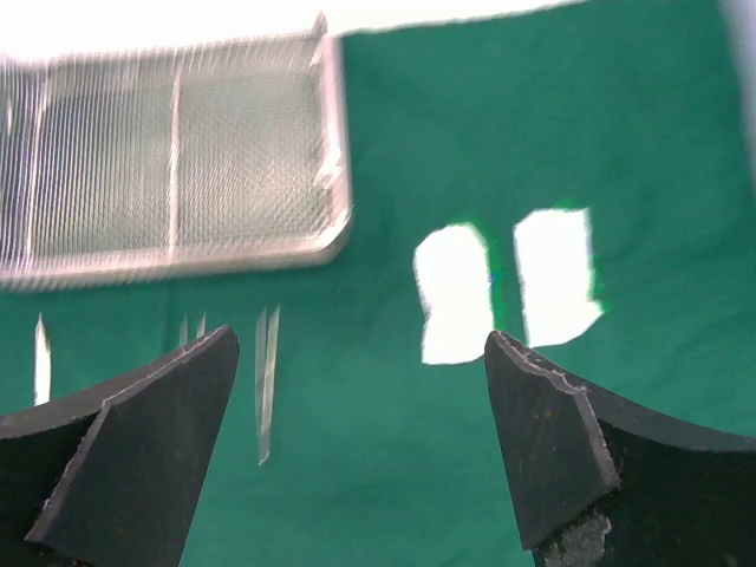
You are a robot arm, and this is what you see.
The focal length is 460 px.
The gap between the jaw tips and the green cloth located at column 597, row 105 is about 17 in.
